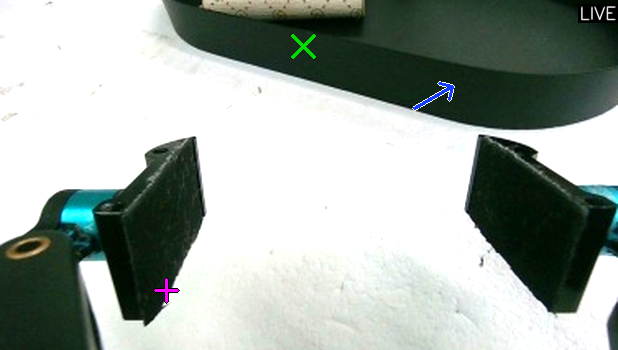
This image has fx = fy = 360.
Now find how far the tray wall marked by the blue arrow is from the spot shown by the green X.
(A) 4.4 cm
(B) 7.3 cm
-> B
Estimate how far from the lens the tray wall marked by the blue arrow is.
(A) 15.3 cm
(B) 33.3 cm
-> A
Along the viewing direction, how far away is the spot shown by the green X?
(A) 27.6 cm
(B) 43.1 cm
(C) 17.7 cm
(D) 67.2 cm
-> C
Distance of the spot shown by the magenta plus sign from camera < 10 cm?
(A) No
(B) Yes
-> B
